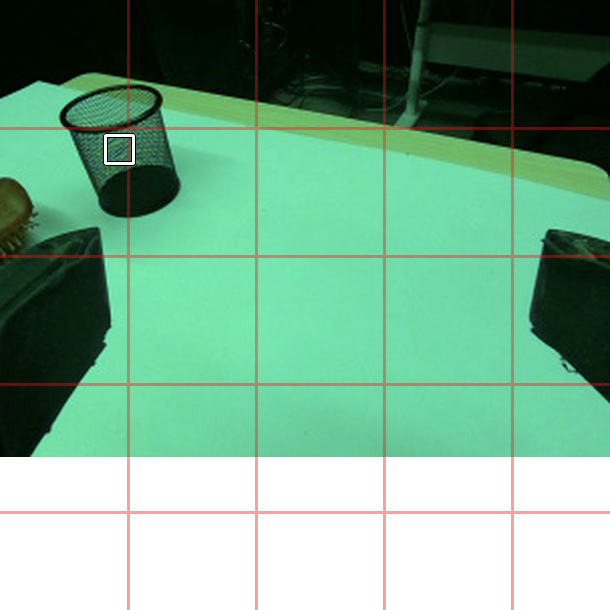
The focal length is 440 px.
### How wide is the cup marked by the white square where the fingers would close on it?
7.7 cm

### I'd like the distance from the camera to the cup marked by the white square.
37.4 cm

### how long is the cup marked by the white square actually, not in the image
12.7 cm

